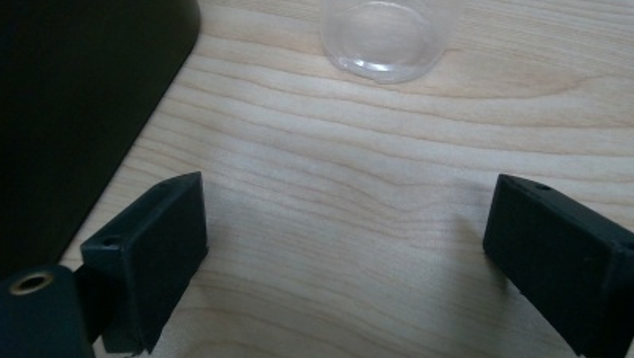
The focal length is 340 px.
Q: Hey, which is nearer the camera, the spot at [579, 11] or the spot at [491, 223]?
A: The spot at [491, 223].
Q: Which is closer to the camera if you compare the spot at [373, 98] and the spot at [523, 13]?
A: The spot at [373, 98].
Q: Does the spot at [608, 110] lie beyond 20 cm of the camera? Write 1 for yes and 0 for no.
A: 0
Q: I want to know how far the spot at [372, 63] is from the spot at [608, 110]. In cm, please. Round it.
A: About 9 cm.
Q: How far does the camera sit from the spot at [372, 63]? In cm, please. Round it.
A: About 13 cm.
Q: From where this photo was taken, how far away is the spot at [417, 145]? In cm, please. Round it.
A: About 12 cm.
